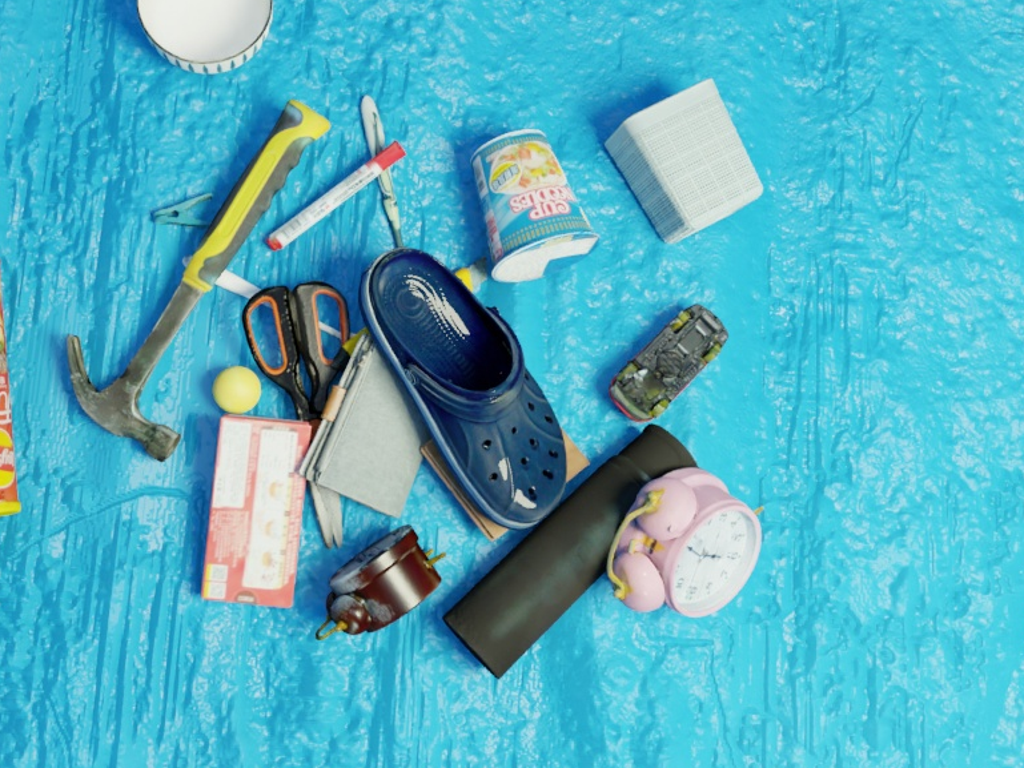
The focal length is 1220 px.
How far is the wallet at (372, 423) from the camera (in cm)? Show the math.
Opposite edges: (365, 329), (307, 479)
Actual span across the line of sight ~ 13.5 cm
Span in pixels = sqrt((365 - 307)**2 + (479 - 329)**2) = 161 px
Distance = focal length * actual span / span in pixels = 1220 * 13.5 / 161 = 102.3 cm
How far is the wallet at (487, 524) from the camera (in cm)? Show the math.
Opposite edges: (465, 513), (566, 432)
Actual span across the line of sight ~ 11.0 cm
Span in pixels = sqrt((566 - 465)**2 + (513 - 432)**2) = 129 px
Distance = focal length * actual span / span in pixels = 1220 * 11.0 / 129 = 104.0 cm
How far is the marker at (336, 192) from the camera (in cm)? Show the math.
Opposite edges: (268, 247), (402, 147)
Actual span across the line of sight ~ 14.6 cm
Span in pixels = sqrt((402 - 268)**2 + (247 - 147)**2) = 167 px
Distance = focal length * actual span / span in pixels = 1220 * 14.6 / 167 = 106.7 cm
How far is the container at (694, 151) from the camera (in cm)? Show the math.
Opposite edges: (654, 104), (714, 223)
Actual span across the line of sight ~ 11.8 cm
Span in pixels = sqrt((714 - 654)**2 + (223 - 104)**2) = 133 px
Distance = focal length * actual span / span in pixels = 1220 * 11.8 / 133 = 108.2 cm
